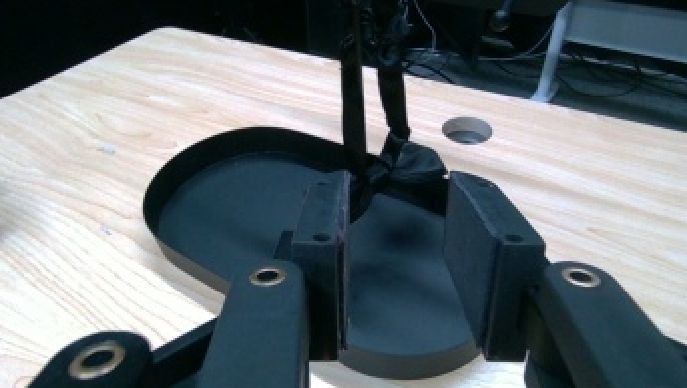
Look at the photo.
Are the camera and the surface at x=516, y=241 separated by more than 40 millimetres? Yes
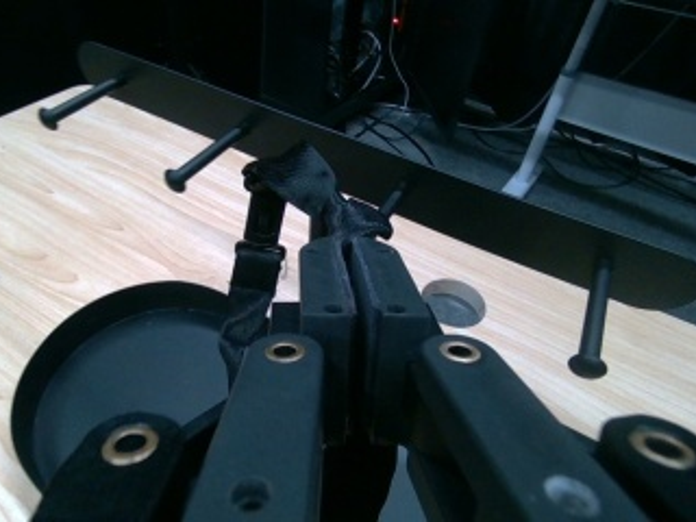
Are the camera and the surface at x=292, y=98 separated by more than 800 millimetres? Yes
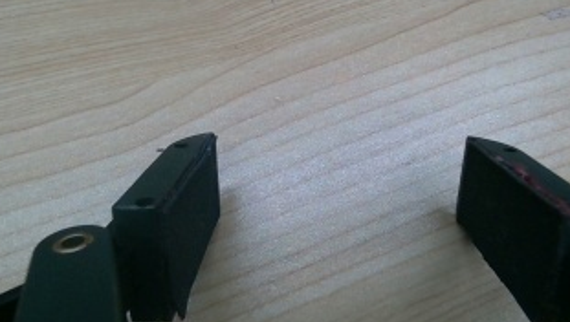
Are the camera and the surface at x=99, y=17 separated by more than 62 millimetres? Yes
